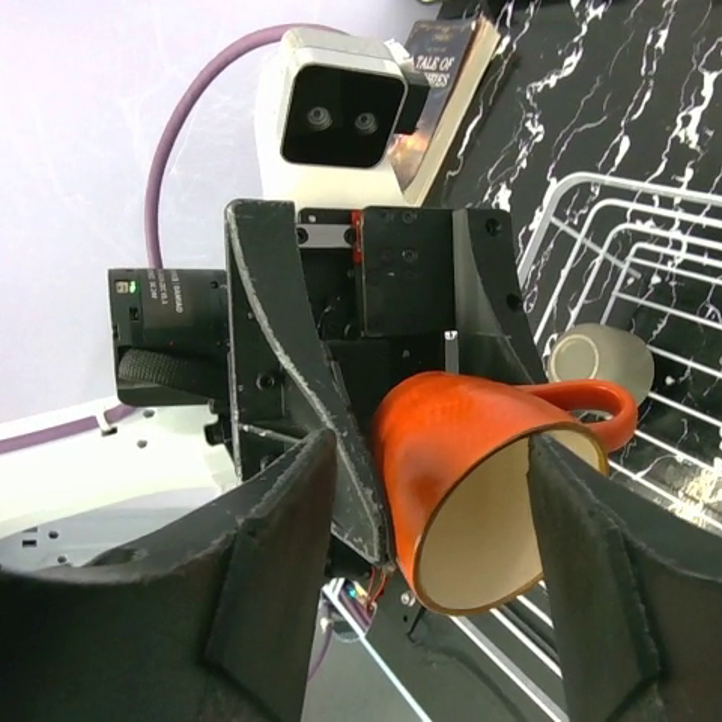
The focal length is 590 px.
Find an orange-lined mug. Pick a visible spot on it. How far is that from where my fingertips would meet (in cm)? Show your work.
Where the fingertips would meet: at (427, 444), depth ≈ 14.9 cm
Orange-lined mug: at (450, 435), depth ≈ 14.6 cm
Ahead = object depth − fingertip depth = 14.6 − 14.9 = -0.3 cm
Right of the fingertips ≈ 0.6 cm
Down from the fingertips ≈ -0.3 cm
Total distance = √(ahead² + right² + down²) = √((-0.3)² + 0.6² + (-0.3)²) = 0.7 cm
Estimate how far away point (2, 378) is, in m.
0.63
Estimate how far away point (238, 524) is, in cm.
8.6
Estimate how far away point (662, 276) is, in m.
0.46
